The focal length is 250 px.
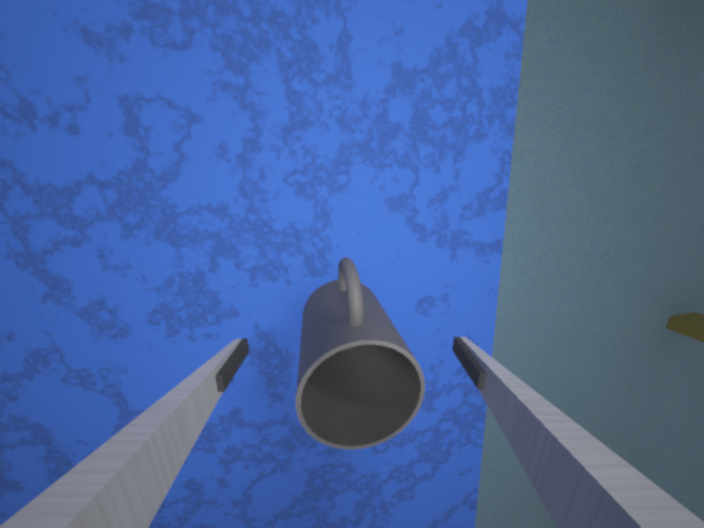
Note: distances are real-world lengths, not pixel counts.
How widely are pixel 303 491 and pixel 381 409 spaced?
0.246 m

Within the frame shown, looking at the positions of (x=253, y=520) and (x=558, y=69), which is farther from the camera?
(x=558, y=69)

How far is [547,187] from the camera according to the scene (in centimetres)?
102.8

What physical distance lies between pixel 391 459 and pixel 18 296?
1.425ft

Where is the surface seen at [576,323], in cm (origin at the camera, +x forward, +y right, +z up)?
(125.1, 114.4, -30.4)

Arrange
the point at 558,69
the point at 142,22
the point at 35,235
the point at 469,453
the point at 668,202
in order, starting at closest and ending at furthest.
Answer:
the point at 142,22 < the point at 35,235 < the point at 469,453 < the point at 558,69 < the point at 668,202

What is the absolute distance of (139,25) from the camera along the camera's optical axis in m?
0.180

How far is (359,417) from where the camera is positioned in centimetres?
18.9

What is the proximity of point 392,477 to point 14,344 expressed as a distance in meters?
0.444

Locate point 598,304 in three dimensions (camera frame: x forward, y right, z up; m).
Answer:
(1.240, 1.245, -0.205)

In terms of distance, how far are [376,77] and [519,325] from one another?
1343 millimetres

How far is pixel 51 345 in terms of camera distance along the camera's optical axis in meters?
0.228

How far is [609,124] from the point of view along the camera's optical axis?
0.997 m

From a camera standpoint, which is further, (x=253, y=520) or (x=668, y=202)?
(x=668, y=202)

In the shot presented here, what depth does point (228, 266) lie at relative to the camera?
0.234m

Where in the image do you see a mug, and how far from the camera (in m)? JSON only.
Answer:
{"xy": [358, 377], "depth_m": 0.229}

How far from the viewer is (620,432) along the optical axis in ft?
5.069

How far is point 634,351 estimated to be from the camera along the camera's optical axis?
1371 mm
